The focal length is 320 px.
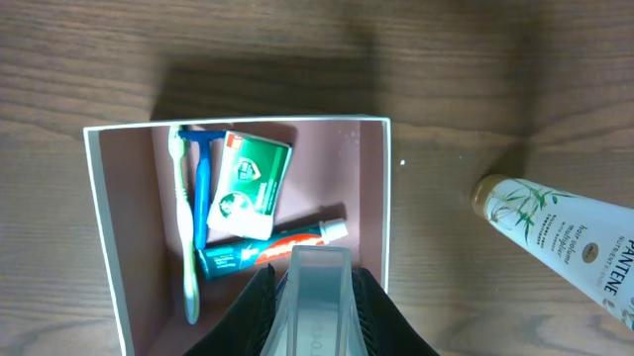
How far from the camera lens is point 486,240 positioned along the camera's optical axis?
0.33m

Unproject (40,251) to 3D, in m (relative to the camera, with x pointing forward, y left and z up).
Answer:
(0.304, 0.262, -0.072)

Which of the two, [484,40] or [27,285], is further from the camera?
[27,285]

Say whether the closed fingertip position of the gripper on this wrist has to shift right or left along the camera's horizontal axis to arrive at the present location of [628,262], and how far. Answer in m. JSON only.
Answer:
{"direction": "right", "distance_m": 0.171}

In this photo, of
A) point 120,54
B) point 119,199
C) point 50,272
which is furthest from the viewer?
point 50,272

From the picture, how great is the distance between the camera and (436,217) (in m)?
0.32

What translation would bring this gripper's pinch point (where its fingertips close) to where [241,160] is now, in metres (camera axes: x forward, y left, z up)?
(0.170, 0.060, 0.048)

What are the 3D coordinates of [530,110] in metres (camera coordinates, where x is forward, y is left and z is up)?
(0.299, -0.203, 0.062)

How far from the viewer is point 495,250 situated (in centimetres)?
32.9

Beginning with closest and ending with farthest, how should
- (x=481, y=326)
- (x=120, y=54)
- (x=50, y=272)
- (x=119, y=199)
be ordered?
(x=119, y=199) → (x=120, y=54) → (x=50, y=272) → (x=481, y=326)

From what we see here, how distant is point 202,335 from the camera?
11.33 inches

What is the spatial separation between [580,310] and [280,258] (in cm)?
33.3

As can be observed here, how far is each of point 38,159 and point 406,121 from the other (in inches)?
13.21

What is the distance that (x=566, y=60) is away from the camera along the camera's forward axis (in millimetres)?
292

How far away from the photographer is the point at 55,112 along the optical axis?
27.9 cm

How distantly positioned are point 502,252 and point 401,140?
162 mm

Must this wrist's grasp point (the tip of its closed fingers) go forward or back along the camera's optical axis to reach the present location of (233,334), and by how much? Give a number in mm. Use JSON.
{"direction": "back", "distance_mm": 36}

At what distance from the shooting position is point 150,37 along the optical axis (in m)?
0.27

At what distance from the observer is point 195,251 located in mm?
303

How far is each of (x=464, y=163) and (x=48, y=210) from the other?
394 millimetres

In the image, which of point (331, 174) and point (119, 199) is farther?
point (331, 174)

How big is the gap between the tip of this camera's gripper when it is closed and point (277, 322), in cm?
1.7

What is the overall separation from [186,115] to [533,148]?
327mm

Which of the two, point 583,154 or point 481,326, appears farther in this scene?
point 481,326

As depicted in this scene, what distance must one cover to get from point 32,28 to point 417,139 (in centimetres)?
34.3

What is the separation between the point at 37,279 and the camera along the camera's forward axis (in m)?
0.31

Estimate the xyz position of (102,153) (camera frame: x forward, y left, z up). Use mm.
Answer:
(209, 139, 15)
